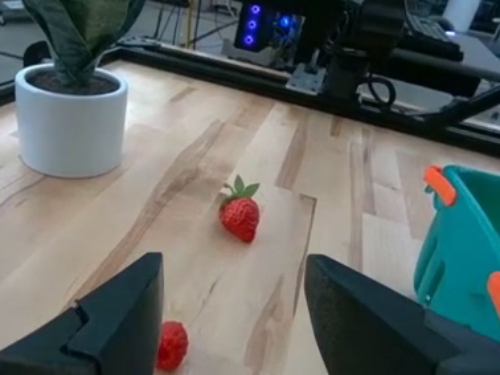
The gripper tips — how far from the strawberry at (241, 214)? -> 0.268 m
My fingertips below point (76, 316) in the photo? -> no
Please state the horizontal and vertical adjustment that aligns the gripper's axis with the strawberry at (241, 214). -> right 0.027 m, down 0.088 m
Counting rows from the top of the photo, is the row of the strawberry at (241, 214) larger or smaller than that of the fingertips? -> smaller
